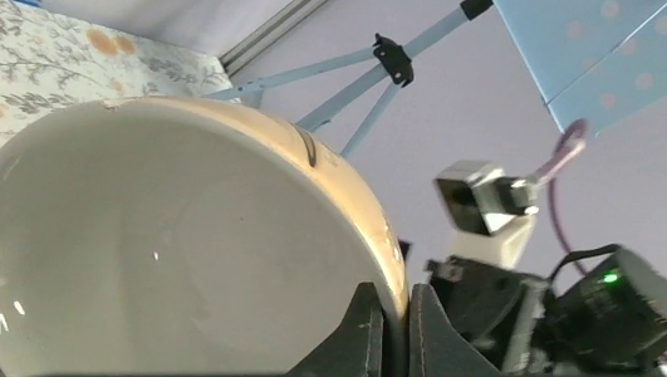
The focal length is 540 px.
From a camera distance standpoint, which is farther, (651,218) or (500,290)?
(651,218)

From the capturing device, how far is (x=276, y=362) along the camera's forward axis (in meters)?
0.188

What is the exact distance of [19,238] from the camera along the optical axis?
158 mm

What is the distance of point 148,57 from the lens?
2.625ft

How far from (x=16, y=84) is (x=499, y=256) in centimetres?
51.7

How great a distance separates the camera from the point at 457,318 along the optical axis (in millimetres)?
267

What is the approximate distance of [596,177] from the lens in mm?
753

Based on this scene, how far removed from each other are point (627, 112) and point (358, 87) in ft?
1.063

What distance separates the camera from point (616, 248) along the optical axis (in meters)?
0.321

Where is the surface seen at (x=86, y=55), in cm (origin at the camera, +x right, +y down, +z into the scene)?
(-29.0, -15.6, 69.6)

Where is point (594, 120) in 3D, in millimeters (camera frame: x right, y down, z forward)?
(290, -77, 570)

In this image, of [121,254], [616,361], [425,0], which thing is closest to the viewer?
[121,254]

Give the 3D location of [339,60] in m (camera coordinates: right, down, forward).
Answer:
(0.010, -0.154, 0.673)

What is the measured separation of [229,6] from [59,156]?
0.780m

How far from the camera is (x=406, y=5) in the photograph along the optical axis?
882 millimetres

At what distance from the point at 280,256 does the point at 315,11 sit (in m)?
0.822

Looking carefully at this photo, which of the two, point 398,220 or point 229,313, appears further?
point 398,220

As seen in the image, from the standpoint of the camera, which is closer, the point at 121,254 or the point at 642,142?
the point at 121,254

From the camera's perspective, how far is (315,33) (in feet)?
3.115

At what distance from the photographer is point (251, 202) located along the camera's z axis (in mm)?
183

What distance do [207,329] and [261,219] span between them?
0.147ft

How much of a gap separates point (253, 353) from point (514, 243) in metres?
0.185

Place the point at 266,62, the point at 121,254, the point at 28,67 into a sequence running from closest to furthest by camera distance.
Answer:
the point at 121,254, the point at 28,67, the point at 266,62
